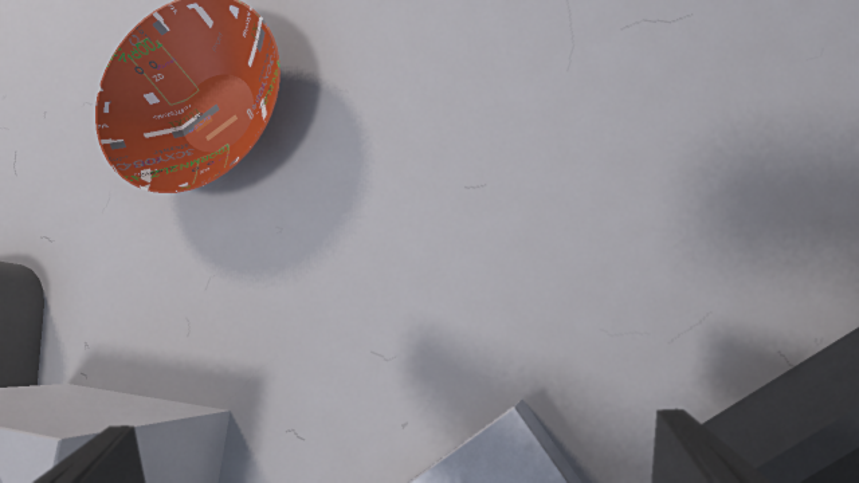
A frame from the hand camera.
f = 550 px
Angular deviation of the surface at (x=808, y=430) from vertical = 1 degree
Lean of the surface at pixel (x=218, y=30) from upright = 48 degrees
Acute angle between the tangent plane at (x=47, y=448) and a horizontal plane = 0 degrees
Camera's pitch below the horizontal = 72 degrees
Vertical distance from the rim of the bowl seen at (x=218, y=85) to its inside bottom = 2.2 cm
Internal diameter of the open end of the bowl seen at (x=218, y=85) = 8.5 cm
